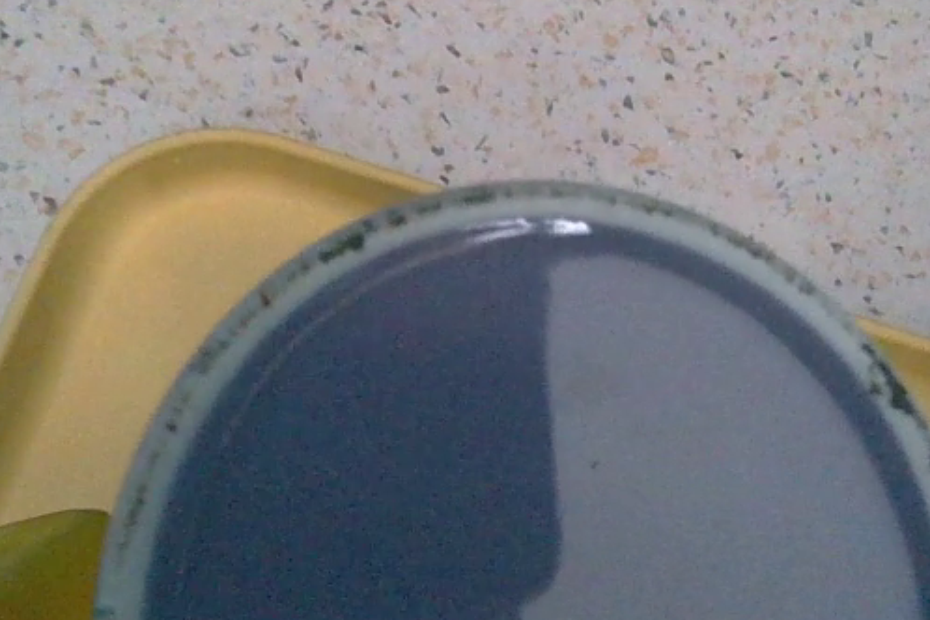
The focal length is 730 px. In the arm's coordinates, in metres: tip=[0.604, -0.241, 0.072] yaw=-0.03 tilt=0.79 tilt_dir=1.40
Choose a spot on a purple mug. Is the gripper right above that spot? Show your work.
Purple mug: pixel (561, 479)
Spot straight below the gripper: (476, 555)
Error right in the image: about 0.002 m
Error up in the image: about 0.008 m
Image right, in the arm's axes = (cos(yaw), sin(yaw)) = (cos(-0.03), sin(-0.03)) = (1.000, -0.030)
Image up, in the arm's axes = (-sin(yaw), cos(yaw)) = (0.030, 1.000)
Move = error right * image right + error up * image up = 0.002 * (1.000, -0.030) + 0.008 * (0.030, 1.000) = (0.002, 0.008) m
New position = tip + move = (0.604, -0.241) + (0.002, 0.008) = (0.606, -0.233) m
Length of the move = sqrt(0.002^2 + 0.008^2) = 0.008 m
Lined up (within 0.02 m)? 0.008 < 0.02, so yes
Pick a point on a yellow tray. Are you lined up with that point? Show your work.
Yellow tray: pixel (152, 271)
Spot straight below the gripper: (476, 555)
Error right in the image: about -0.060 m
Error up in the image: about 0.051 m
Image right, in the arm's axes = (cos(yaw), sin(yaw)) = (cos(-0.03), sin(-0.03)) = (1.000, -0.030)
Image up, in the arm's axes = (-sin(yaw), cos(yaw)) = (0.030, 1.000)
Move = error right * image right + error up * image up = -0.060 * (1.000, -0.030) + 0.051 * (0.030, 1.000) = (-0.058, 0.053) m
New position = tip + move = (0.604, -0.241) + (-0.058, 0.053) = (0.546, -0.188) m
Length of the move = sqrt((-0.058)^2 + 0.053^2) = 0.079 m
Lined up (within 0.02 m)? 0.079 >= 0.02, so no
